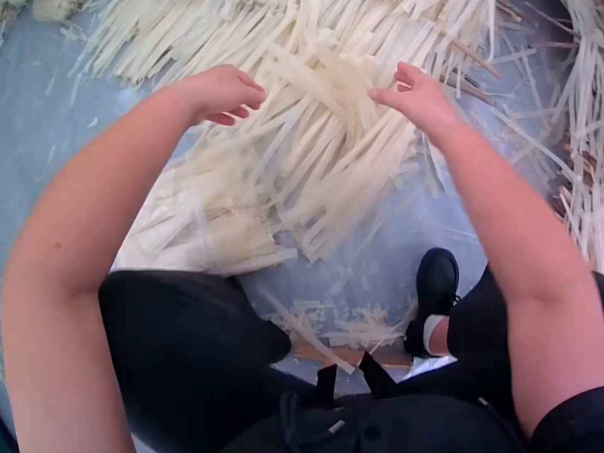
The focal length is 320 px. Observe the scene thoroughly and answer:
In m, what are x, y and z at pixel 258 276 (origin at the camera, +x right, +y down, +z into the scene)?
(-0.094, 0.107, 0.675)

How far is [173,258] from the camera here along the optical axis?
1.824ft

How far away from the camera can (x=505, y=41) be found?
665 mm

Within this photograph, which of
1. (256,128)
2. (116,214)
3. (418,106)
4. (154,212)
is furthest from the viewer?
(256,128)

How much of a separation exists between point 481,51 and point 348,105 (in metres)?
0.417

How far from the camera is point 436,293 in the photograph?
603mm

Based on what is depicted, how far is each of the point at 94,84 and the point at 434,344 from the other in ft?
3.456

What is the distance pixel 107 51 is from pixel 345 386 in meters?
1.055

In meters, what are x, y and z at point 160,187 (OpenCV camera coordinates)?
(-0.279, -0.067, 0.580)

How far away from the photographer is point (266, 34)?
1.995ft

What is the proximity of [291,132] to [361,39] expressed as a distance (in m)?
0.247

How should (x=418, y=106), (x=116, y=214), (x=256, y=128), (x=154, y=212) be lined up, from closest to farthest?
(x=116, y=214) < (x=418, y=106) < (x=154, y=212) < (x=256, y=128)

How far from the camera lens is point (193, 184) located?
578 mm

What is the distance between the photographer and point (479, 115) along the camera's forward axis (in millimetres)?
675

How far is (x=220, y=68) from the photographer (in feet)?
0.945

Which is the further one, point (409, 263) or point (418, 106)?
point (409, 263)

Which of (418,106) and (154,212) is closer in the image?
(418,106)

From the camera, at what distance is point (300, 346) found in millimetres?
675

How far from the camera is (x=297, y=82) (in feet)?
1.945

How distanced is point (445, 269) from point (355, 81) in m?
0.427

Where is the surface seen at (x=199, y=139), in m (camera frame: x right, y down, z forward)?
(-0.222, -0.178, 0.640)

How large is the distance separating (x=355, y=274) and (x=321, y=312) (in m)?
0.112
